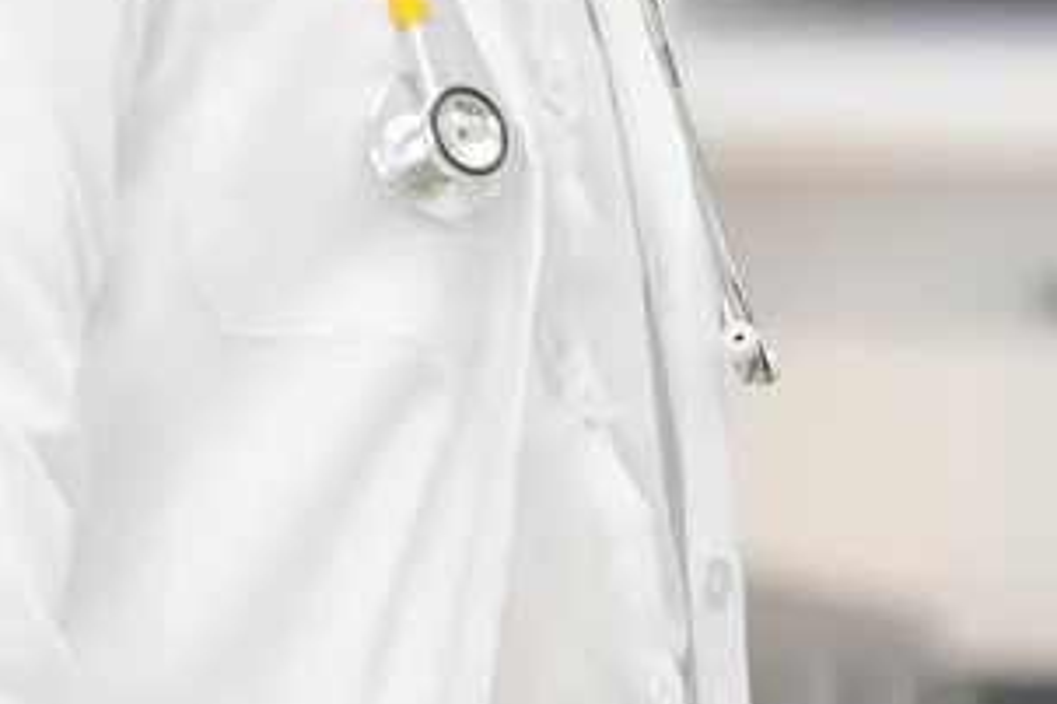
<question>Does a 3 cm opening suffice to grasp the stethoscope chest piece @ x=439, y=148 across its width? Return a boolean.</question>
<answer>false</answer>
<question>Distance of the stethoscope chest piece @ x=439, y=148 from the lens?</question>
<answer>Approximately 44.7 in.</answer>
